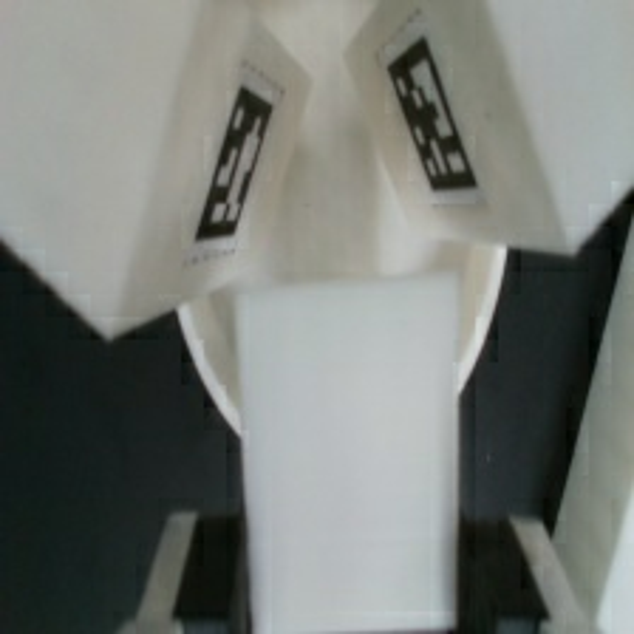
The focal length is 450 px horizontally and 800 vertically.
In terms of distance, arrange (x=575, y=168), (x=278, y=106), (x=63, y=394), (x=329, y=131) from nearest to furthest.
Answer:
(x=575, y=168)
(x=278, y=106)
(x=329, y=131)
(x=63, y=394)

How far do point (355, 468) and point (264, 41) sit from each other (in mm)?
49

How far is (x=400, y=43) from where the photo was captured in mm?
93

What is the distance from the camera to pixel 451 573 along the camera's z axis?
8.2 centimetres

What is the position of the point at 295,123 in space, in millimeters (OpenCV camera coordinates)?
(-7, -30, 126)

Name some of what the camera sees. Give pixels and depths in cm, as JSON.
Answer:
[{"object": "plain white block", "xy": [341, 425], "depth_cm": 8.0}]

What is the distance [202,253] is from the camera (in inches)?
3.69

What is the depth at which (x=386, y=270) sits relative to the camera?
15.7cm

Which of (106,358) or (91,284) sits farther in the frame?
(106,358)

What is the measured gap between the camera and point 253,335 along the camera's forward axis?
7.9 cm

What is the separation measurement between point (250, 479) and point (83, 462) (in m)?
0.121

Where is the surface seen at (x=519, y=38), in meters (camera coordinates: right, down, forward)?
(0.028, -0.022, 0.063)

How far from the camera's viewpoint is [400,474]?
0.081m

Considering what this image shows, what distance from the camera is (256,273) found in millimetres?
156

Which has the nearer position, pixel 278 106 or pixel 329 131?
pixel 278 106

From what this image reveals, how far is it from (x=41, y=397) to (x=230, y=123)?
128 mm

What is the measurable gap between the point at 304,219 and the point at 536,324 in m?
0.089

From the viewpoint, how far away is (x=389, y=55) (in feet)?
0.328
